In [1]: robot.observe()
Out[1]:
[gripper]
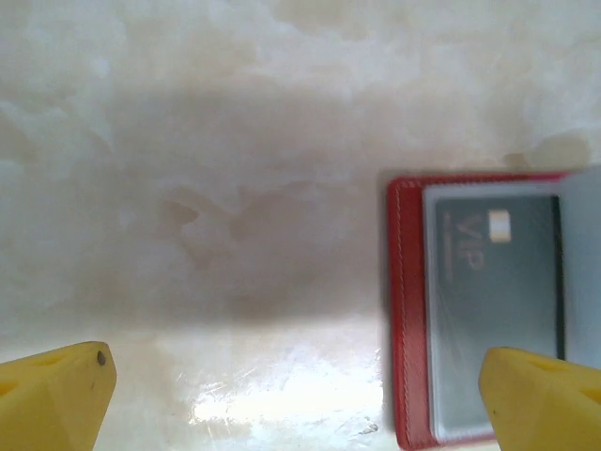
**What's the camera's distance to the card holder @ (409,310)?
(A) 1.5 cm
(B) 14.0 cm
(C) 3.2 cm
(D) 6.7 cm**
B

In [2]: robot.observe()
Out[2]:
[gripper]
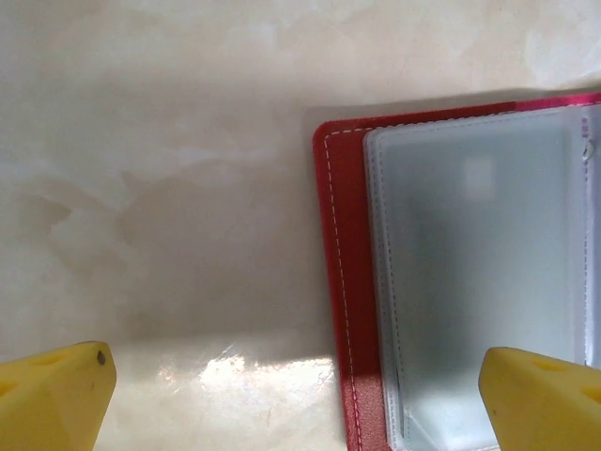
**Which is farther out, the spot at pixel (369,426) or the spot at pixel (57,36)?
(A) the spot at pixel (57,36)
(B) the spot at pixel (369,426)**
B

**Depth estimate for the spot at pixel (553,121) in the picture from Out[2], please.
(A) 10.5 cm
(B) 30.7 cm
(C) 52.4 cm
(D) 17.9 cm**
A

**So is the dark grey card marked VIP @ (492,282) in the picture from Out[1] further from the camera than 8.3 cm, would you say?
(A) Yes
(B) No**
A

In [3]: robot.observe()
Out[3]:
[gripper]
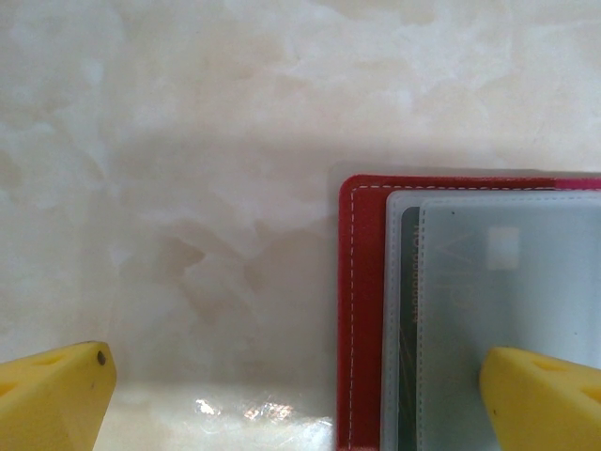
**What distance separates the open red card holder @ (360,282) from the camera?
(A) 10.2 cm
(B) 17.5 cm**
A

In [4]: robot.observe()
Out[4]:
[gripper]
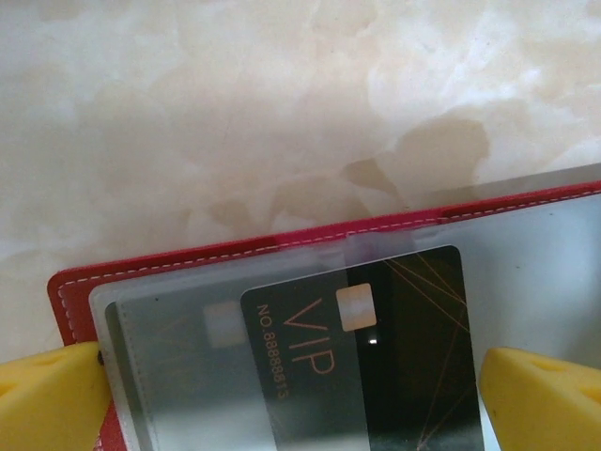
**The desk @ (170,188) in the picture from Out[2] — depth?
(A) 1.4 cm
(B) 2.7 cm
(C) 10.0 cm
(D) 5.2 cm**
C

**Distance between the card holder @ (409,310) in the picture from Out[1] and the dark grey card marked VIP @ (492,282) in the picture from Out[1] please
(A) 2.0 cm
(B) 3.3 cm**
B

